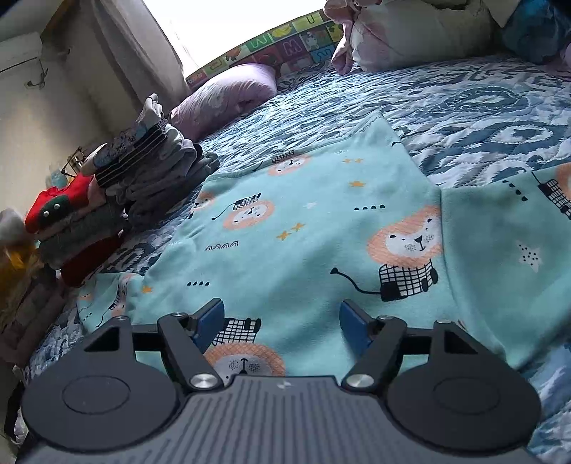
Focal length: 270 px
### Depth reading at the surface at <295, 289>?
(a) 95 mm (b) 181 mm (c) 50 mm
b

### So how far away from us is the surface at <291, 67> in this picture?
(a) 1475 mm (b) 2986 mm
a

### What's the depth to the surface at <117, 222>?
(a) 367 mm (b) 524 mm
b

